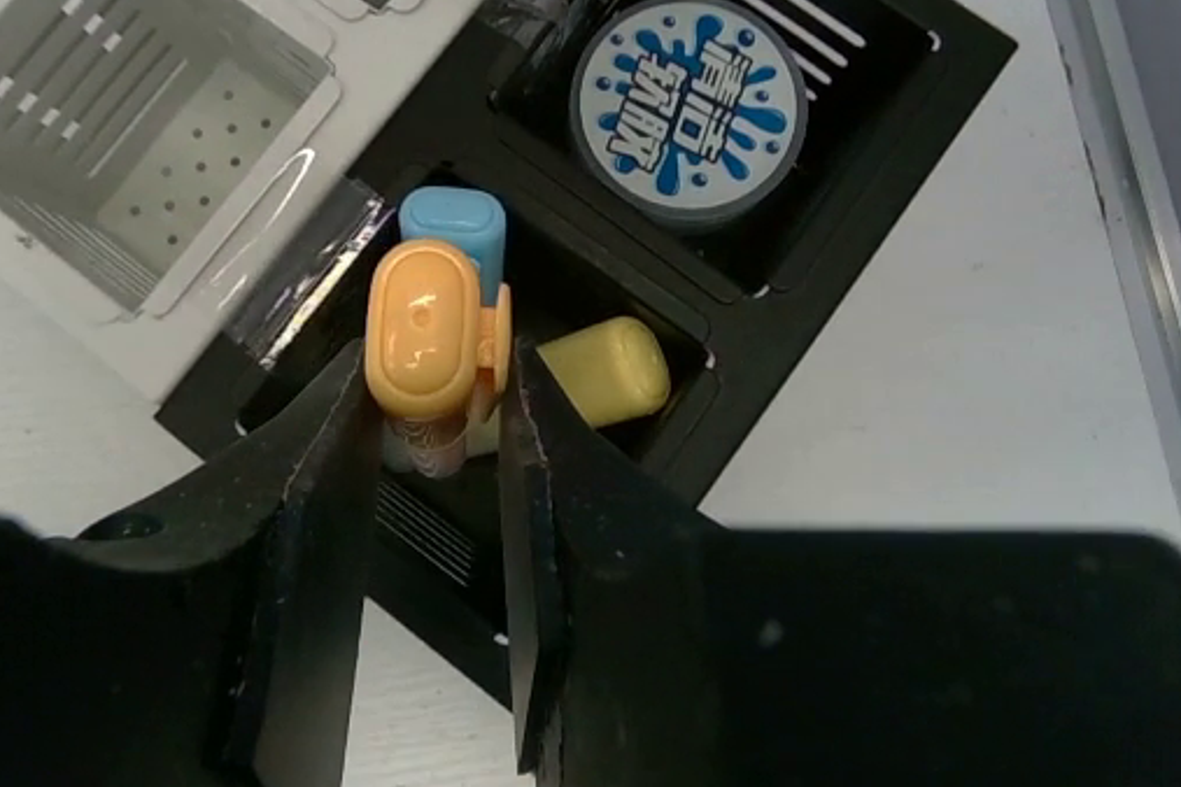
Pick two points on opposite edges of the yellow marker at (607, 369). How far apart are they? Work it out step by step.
Physical span ≈ 2.2 cm
Edges: (591, 327), (626, 419)
Span in the image = √((626 − 591)² + (419 − 327)²) = 98 px
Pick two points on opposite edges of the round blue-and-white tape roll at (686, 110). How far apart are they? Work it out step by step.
Physical span ≈ 6.4 cm
Edges: (591, 38), (787, 173)
Span in the image = √((787 − 591)² + (173 − 38)²) = 238 px
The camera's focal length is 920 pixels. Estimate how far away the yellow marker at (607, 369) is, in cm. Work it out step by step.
Depth = focal length × physical span ÷ span in the image = 920 × 2.2 ÷ 98 = 20.7 cm
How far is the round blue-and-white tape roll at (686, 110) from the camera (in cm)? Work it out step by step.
Depth = focal length × physical span ÷ span in the image = 920 × 6.4 ÷ 238 = 24.7 cm
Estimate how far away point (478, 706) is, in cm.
31.1
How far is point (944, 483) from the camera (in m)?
0.32
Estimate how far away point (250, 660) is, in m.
0.07
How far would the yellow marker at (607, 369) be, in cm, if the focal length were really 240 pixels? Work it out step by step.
Depth = focal length × physical span ÷ span in the image = 240 × 2.2 ÷ 98 = 5.4 cm
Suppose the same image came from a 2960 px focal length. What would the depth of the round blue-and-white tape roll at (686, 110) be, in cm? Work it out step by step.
Depth = focal length × physical span ÷ span in the image = 2960 × 6.4 ÷ 238 = 79.6 cm
